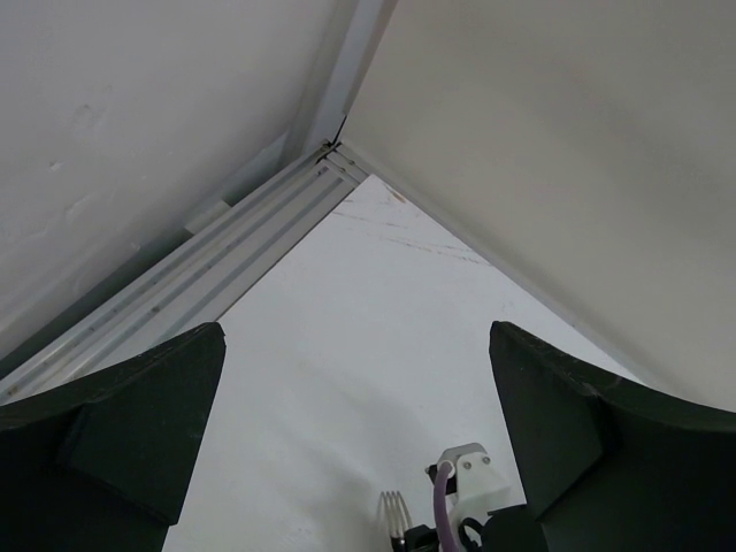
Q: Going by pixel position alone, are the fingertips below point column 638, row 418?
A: No.
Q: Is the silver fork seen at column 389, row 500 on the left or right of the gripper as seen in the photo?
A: With respect to the fingers, the silver fork seen at column 389, row 500 is located on the right.
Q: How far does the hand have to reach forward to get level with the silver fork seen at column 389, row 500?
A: Looking down the gripper's axis, the fingertips are behind the silver fork seen at column 389, row 500 by 36 millimeters.
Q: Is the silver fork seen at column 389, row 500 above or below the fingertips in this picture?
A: In the picture, the silver fork seen at column 389, row 500 is below the fingertips.
